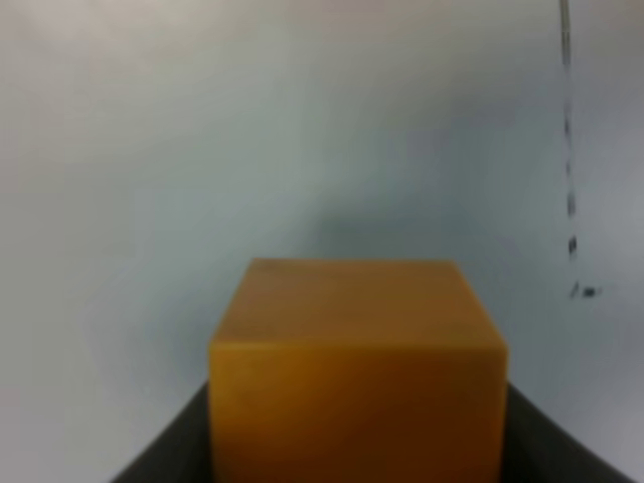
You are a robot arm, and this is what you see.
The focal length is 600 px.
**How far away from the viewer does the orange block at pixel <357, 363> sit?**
approximately 9.3 centimetres

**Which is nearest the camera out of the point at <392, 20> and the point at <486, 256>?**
the point at <392, 20>

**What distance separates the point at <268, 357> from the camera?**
approximately 9.3 centimetres

